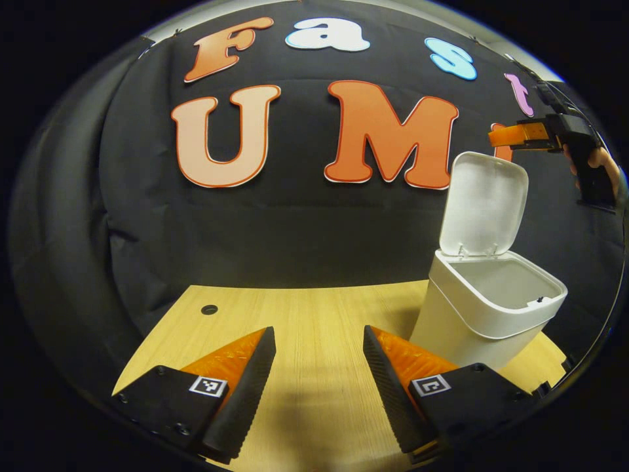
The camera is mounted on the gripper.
[request] At which pixel can you see the upright lid, and how far away, in cm? Not visible? Then just say not visible.
[reply] (483, 202), 27.3 centimetres
[request] Which is closer: the point at (322, 210), the point at (474, 169)?
[reply] That's the point at (474, 169).
[request] Tell me how far it is between the point at (397, 383) and the point at (396, 202).
[reply] It comes to 53.2 centimetres.
